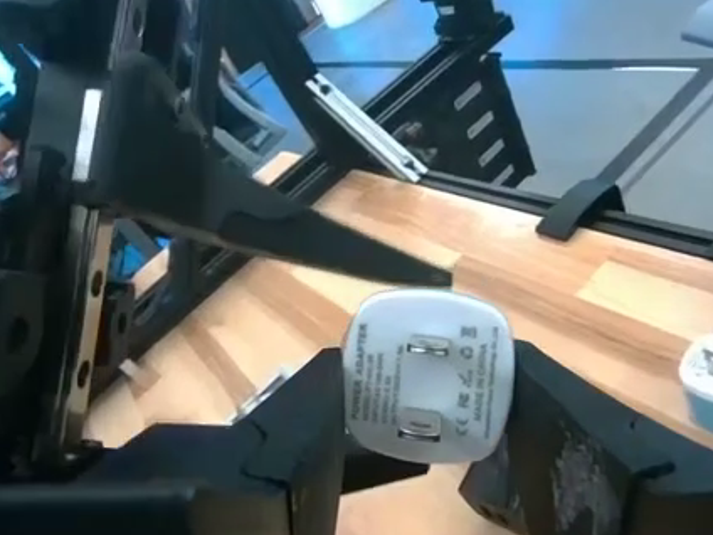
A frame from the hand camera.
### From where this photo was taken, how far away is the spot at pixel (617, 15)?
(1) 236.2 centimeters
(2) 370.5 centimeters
(1)

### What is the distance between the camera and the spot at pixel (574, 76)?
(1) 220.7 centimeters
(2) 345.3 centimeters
(1)

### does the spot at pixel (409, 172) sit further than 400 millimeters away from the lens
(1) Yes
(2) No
(1)

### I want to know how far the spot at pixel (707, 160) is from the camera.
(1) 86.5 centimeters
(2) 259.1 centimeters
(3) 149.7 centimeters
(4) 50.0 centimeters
(3)

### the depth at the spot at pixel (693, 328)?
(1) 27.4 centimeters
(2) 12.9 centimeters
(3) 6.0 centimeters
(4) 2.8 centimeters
(1)

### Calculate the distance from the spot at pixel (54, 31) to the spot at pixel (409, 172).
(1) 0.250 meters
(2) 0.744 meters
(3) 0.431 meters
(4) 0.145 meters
(3)

